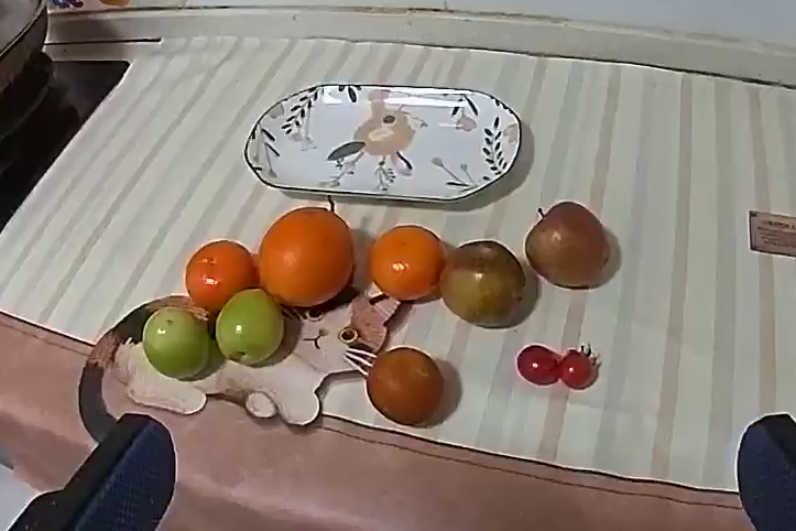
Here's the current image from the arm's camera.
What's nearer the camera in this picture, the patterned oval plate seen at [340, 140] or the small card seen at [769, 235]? The small card
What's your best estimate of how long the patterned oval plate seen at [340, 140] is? 11.0 inches
